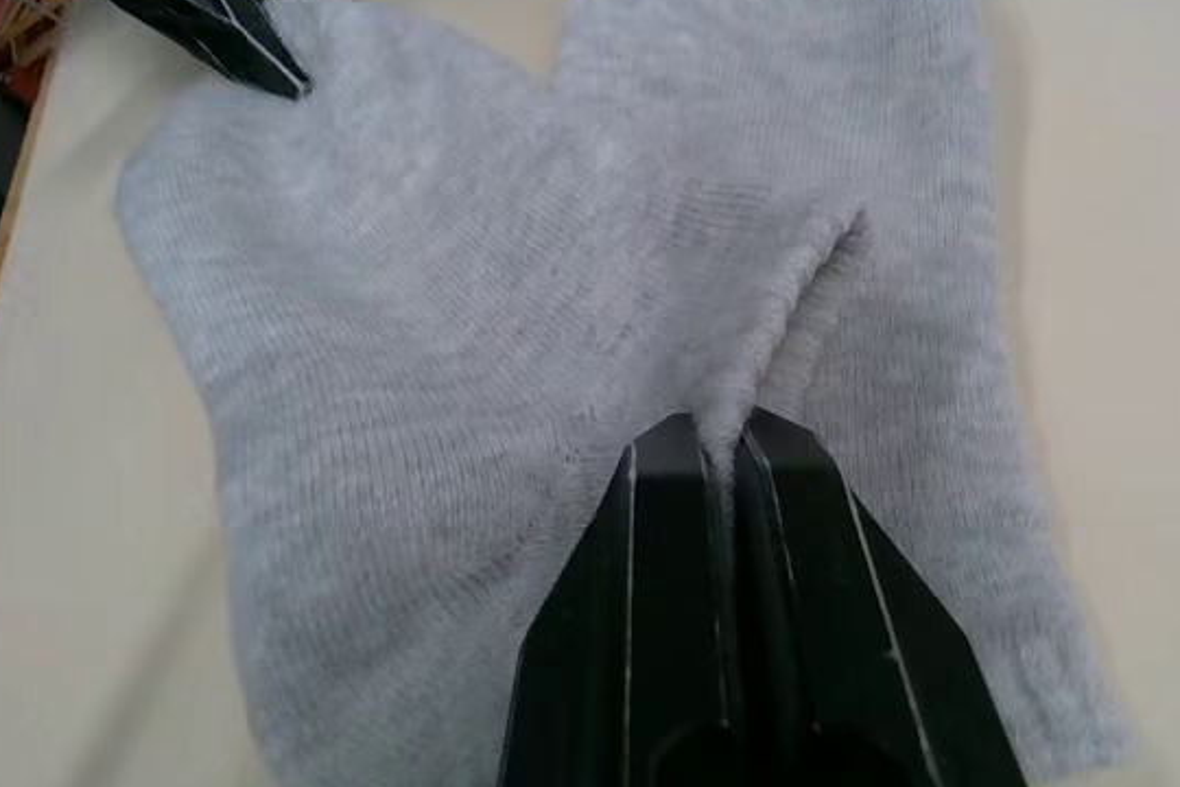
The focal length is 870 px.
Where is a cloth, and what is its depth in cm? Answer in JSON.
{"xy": [435, 276], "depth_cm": 13.0}
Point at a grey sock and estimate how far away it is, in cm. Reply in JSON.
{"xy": [776, 7], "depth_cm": 14.4}
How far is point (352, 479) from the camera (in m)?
0.10
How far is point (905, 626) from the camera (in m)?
0.06
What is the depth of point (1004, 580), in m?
0.09
